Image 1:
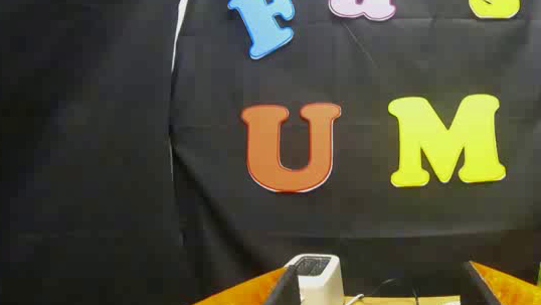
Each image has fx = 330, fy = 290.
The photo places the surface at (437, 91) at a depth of 81.8 centimetres.
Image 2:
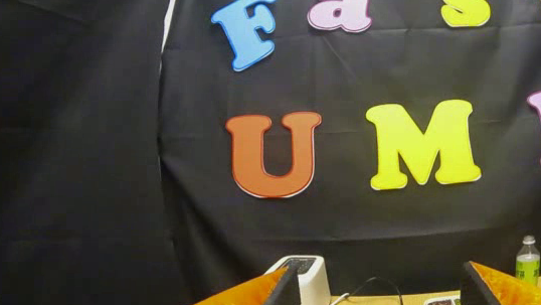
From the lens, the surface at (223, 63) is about 109.7 centimetres away.
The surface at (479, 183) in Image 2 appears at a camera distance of 77.5 centimetres.
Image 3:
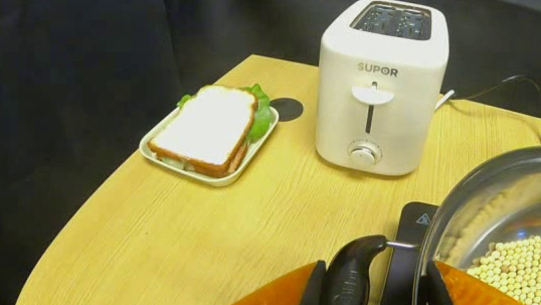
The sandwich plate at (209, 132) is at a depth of 35.4 centimetres.
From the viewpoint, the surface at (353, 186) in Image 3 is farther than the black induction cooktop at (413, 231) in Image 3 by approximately 9.7 centimetres.
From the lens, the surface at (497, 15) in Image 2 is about 81.6 centimetres away.
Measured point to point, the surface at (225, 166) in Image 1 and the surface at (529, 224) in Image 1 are 91.9 centimetres apart.
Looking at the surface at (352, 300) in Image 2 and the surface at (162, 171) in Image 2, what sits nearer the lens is the surface at (352, 300) in Image 2.
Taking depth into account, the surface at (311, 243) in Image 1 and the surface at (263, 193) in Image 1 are 21.9 centimetres apart.
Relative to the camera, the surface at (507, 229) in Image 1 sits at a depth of 67.0 centimetres.
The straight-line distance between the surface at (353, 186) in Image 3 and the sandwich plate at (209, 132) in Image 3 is 16.9 centimetres.
